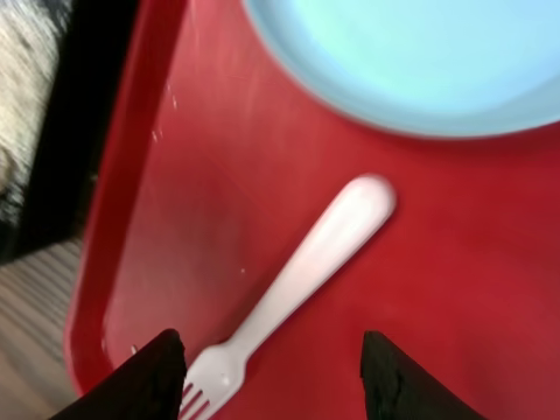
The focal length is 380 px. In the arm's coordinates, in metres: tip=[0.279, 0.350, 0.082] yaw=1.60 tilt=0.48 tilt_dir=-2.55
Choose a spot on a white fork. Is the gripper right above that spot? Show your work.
White fork: at (299, 274)
Where the gripper would land: (319, 281)
Gap right in the image ≈ -0.009 m
Gap up in the image ≈ 0.002 m
Image right, in the arm's axes = (cos(yaw), sin(yaw)) = (cos(1.60), sin(1.60)) = (-0.029, 1.000)
Image up, in the arm's axes = (-sin(yaw), cos(yaw)) = (-1.000, -0.029)
Move = gap right × image right + gap up × image up = -0.009 × (-0.029, 1.000) + 0.002 × (-1.000, -0.029) = (-0.002, -0.009) m
Target = tip + move = (0.279, 0.350) + (-0.002, -0.009) = (0.277, 0.341) m
Length of the move = √((-0.002)² + (-0.009)²) = 0.009 m
Lined up (within 0.02 m)? 0.009 < 0.02, so yes
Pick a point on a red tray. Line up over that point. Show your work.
Red tray: at (462, 257)
Where the gripper would land: (319, 281)
Gap right in the image ≈ 0.060 m
Gap up in the image ≈ 0.012 m
Image right, in the arm's axes = (cos(yaw), sin(yaw)) = (cos(1.60), sin(1.60)) = (-0.029, 1.000)
Image up, in the arm's axes = (-sin(yaw), cos(yaw)) = (-1.000, -0.029)
Move = gap right × image right + gap up × image up = 0.060 × (-0.029, 1.000) + 0.012 × (-1.000, -0.029) = (-0.014, 0.060) m
Target = tip + move = (0.279, 0.350) + (-0.014, 0.060) = (0.265, 0.410) m
Length of the move = √((-0.014)² + 0.060²) = 0.062 m
Lined up before moving (within 0.02 m)? 0.062 ≥ 0.02, so no
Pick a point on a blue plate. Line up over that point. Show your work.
Blue plate: at (450, 58)
Where the gripper would land: (319, 281)
Gap right in the image ≈ 0.055 m
Gap up in the image ≈ 0.095 m
Image right, in the arm's axes = (cos(yaw), sin(yaw)) = (cos(1.60), sin(1.60)) = (-0.029, 1.000)
Image up, in the arm's axes = (-sin(yaw), cos(yaw)) = (-1.000, -0.029)
Move = gap right × image right + gap up × image up = 0.055 × (-0.029, 1.000) + 0.095 × (-1.000, -0.029) = (-0.097, 0.052) m
Target = tip + move = (0.279, 0.350) + (-0.097, 0.052) = (0.182, 0.402) m
Length of the move = √((-0.097)² + 0.052²) = 0.110 m
Lined up before moving (within 0.02 m)? 0.110 ≥ 0.02, so no
